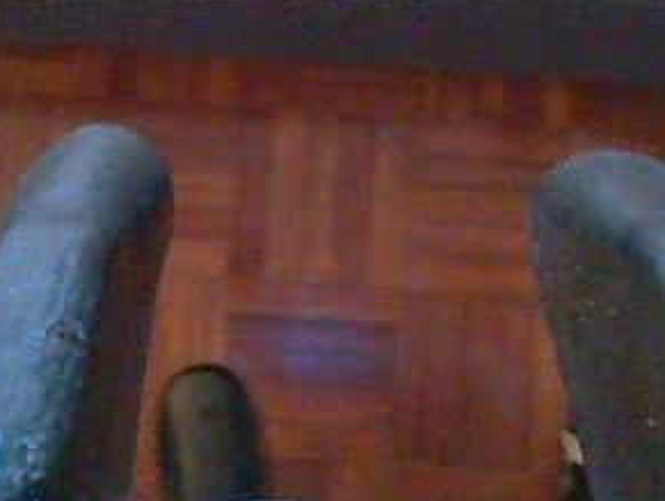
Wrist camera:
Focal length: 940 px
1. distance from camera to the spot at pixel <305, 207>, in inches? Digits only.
27.3
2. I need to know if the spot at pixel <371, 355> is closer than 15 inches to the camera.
No
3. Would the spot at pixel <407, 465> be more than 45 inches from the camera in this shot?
No
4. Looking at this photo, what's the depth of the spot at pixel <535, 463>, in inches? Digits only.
27.8
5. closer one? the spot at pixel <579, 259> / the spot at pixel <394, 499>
spot at pixel <579, 259>
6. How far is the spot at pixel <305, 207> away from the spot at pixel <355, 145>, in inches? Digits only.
2.4
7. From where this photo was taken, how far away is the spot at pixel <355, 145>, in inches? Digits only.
27.3
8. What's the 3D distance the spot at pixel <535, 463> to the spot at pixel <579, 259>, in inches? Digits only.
25.4
